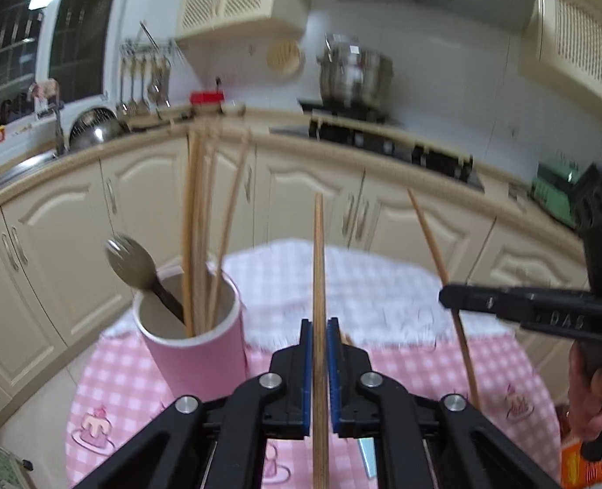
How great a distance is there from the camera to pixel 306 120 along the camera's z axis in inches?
51.51

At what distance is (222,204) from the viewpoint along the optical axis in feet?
3.730

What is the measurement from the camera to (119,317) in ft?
3.386

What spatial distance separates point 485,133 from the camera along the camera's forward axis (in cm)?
94.2

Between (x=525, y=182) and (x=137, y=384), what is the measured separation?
4.810 feet

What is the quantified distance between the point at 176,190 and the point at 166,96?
77.0cm

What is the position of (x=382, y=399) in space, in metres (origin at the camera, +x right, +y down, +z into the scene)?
(0.023, 0.045, 0.066)

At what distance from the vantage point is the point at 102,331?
0.947m

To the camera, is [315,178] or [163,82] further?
[163,82]

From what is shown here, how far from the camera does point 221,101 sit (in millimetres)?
1493

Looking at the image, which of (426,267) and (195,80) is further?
(195,80)

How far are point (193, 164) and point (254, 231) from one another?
2.957 feet

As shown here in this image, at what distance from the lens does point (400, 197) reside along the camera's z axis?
0.734 metres

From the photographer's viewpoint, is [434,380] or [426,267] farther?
[426,267]

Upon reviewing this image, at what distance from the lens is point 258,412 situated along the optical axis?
6.5 centimetres

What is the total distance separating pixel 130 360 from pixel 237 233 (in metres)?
0.955

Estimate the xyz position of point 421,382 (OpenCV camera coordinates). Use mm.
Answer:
(129, 149, 243)

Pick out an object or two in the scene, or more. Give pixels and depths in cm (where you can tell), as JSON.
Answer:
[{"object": "wooden chopstick", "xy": [318, 264], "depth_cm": 14.9}, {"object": "dark spoon", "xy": [132, 267], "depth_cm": 17.2}, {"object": "orange packet", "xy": [585, 469]}, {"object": "pink checked cloth", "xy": [117, 387], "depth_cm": 19.7}, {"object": "pink cup", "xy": [200, 342], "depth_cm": 14.9}]
